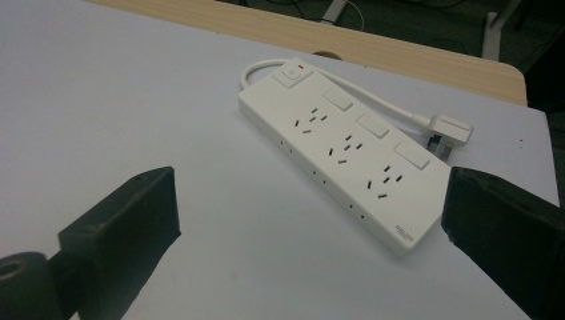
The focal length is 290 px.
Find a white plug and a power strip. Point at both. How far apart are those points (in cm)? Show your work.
White plug: pixel (449, 126), depth ≈ 26.0 cm
Power strip: pixel (347, 146), depth ≈ 26.2 cm
Difference across the image ≈ 9.4 cm
Depth difference = 26.2 - 26.0 = 0.2 cm
Distance = sqrt(difference across the image^2 + depth difference^2) = sqrt(9.4^2 + 0.2^2) = 9.4 cm
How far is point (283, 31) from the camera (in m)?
0.425
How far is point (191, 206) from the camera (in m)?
0.261
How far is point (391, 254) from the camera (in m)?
0.236
